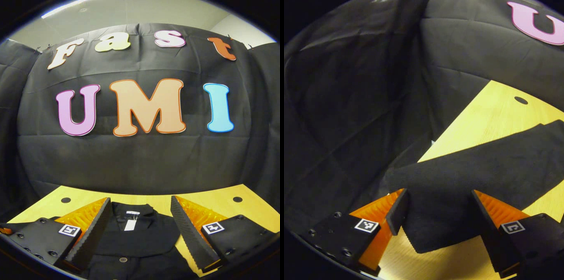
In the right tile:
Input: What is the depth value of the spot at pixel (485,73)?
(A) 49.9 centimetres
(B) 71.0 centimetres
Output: A
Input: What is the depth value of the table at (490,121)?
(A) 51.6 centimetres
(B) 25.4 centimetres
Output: B
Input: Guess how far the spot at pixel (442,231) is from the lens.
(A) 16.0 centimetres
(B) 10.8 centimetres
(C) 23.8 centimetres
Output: B
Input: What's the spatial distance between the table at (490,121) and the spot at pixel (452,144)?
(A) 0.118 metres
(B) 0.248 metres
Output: A
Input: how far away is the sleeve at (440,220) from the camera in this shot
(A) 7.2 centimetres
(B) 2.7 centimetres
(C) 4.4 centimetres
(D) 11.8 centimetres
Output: D
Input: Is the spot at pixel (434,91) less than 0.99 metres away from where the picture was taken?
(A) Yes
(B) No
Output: A
